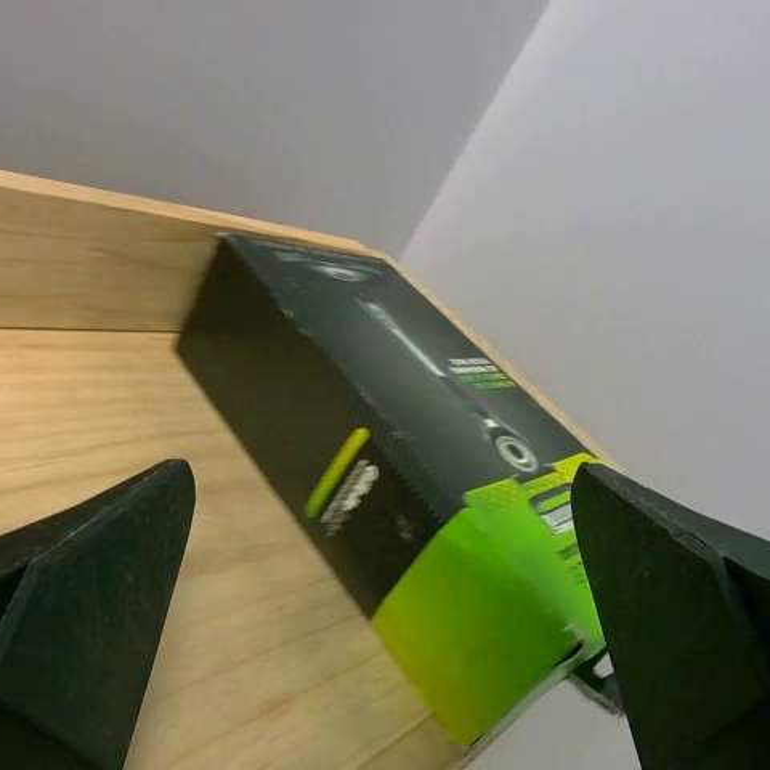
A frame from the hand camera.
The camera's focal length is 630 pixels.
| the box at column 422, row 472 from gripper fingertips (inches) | 1.4 |
